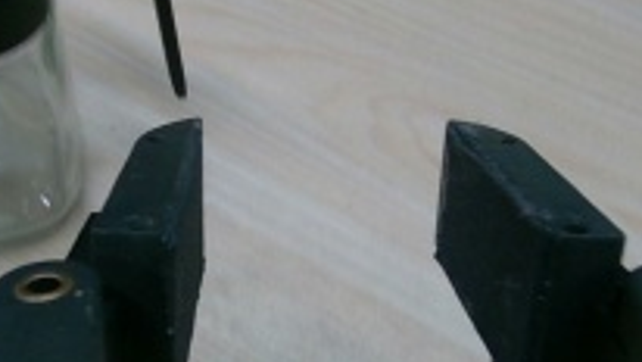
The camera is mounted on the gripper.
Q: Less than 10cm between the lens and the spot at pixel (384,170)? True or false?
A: False
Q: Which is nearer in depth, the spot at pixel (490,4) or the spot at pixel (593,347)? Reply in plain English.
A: The closer one is the spot at pixel (593,347).
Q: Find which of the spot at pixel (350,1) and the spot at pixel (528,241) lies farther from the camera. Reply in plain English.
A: The spot at pixel (350,1) lies farther out.
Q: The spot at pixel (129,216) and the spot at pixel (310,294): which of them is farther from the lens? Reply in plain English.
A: Farther: the spot at pixel (310,294)
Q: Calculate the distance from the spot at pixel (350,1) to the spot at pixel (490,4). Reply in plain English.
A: Best guess: 6.0cm.
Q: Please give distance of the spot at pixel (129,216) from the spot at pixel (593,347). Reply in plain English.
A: About 5.2cm apart.
